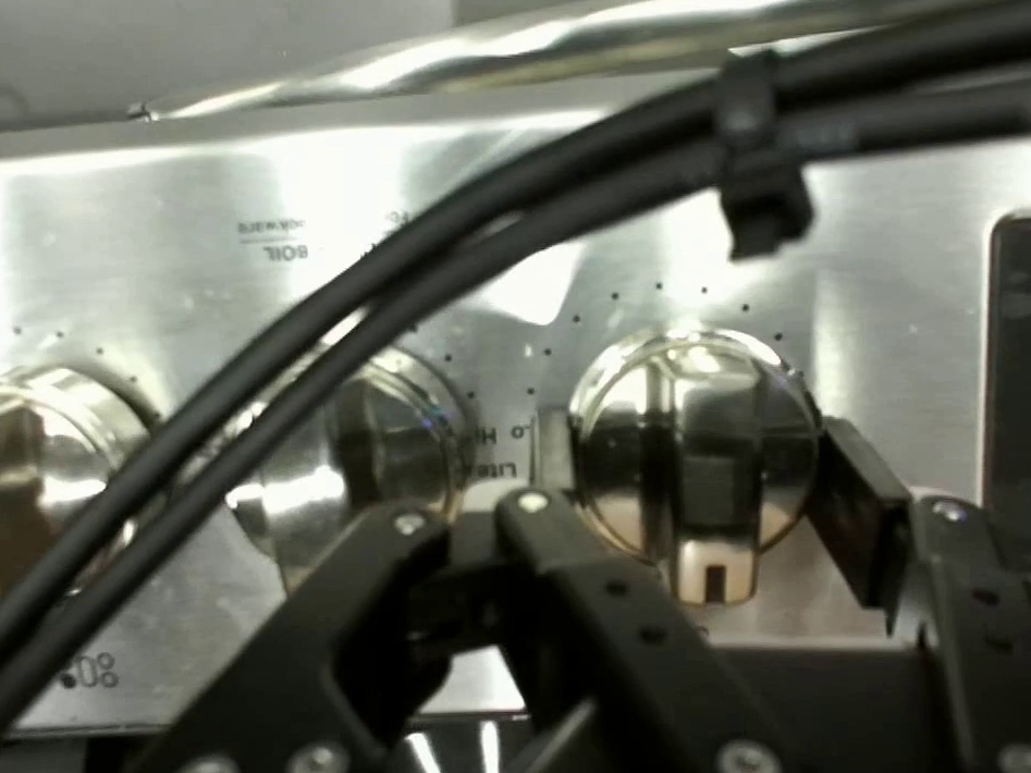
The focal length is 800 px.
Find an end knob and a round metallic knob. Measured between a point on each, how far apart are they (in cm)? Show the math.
End knob: at (9, 490), depth: about 15.5 cm
Round metallic knob: at (715, 457), depth: about 14.2 cm
Gap across the image: about 13.5 cm
Depth gap = 15.5 - 14.2 = 1.3 cm
Distance = sqrt(gap across the image^2 + depth gap^2) = sqrt(13.5^2 + 1.3^2) = 13.6 cm
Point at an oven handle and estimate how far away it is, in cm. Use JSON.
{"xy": [507, 56], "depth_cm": 25.3}
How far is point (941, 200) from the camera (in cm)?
15.7
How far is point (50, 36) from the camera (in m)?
1.058
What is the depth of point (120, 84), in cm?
108.1
